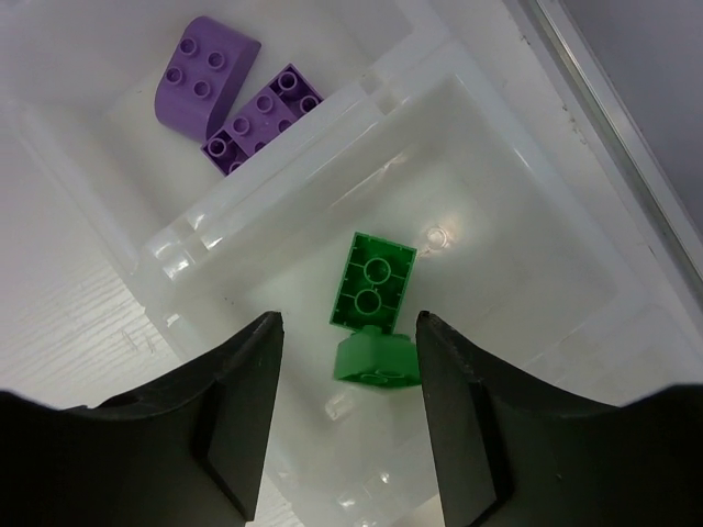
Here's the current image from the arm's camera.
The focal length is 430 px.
The green brick near column 379, row 264 is roughly 3.1 cm across.
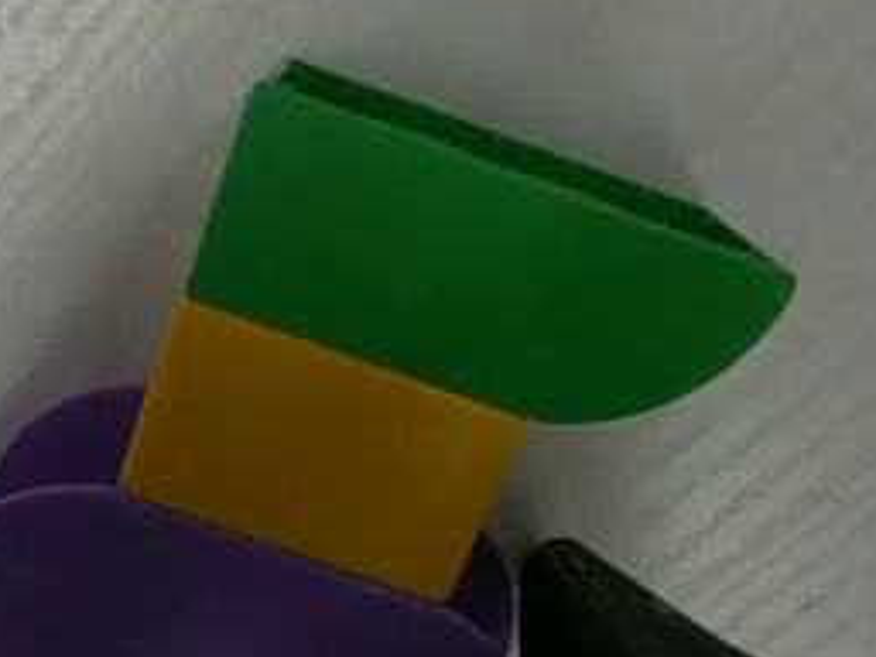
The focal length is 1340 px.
The yellow brick is roughly 1.8 cm across.
